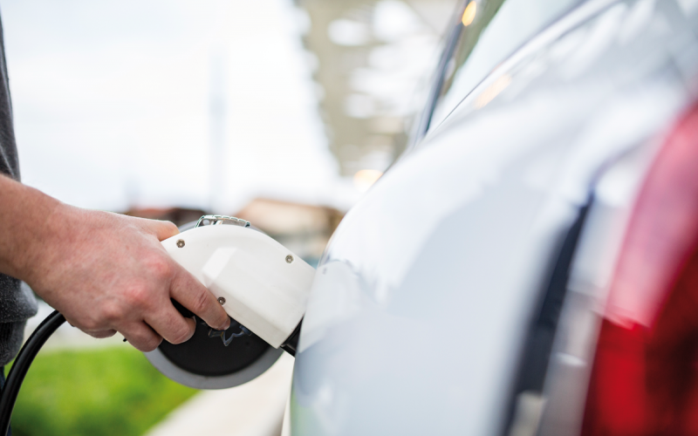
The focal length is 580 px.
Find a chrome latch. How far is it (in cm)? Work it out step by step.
Position in the image: (221, 221)
Edges: (198, 221), (249, 221)
Span in pixels = 249 - 198 = 51 px
Physical span: about 4.3 cm
Distance = focal length * physical span / span in pixels = 580 * 4.3 / 51 = 48.9 cm
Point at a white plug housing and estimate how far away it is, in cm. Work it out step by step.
Position in the image: (248, 277)
Edges: (183, 232), (302, 314)
Span in pixels = sqrt((302 - 183)^2 + (314 - 232)^2) = 145 px
Physical span: about 11.2 cm
Distance = focal length * physical span / span in pixels = 580 * 11.2 / 145 = 44.8 cm
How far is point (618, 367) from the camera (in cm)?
26.8
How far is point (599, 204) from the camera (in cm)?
27.5
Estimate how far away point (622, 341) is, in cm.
26.8
